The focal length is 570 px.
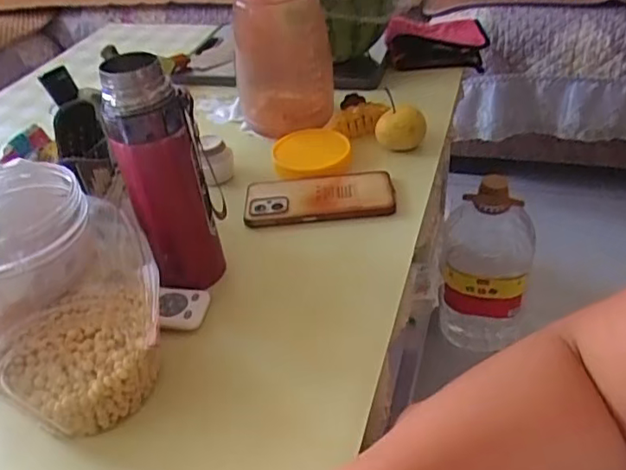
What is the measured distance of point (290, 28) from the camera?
72.8 cm

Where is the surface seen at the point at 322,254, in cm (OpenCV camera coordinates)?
(0.9, 2.0, 57.3)

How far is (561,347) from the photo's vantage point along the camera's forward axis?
0.340 meters

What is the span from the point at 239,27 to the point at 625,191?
3.314ft

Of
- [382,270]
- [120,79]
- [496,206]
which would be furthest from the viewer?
[496,206]

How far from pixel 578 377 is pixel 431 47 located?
68.6cm

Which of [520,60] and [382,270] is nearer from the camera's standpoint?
[382,270]

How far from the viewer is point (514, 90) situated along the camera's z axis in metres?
1.275

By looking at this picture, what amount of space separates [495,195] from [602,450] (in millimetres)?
610

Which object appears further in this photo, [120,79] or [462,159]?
[462,159]

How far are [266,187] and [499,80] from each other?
0.823 meters

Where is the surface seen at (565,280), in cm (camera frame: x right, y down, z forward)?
(57.7, 10.4, 129.7)

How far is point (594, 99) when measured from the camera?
4.070 feet

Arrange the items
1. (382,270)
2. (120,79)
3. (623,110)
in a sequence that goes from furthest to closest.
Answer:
(623,110), (382,270), (120,79)

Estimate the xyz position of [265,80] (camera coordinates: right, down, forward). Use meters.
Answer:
(-0.075, -0.241, 0.889)

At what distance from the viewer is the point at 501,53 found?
124.6 centimetres

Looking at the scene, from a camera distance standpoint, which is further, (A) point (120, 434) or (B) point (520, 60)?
(B) point (520, 60)

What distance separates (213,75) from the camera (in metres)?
0.919

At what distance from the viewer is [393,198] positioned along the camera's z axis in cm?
61.1

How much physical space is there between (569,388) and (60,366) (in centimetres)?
34.3

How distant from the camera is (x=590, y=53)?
3.962ft

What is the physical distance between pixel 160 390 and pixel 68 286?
17.1cm

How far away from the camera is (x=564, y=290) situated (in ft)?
4.276
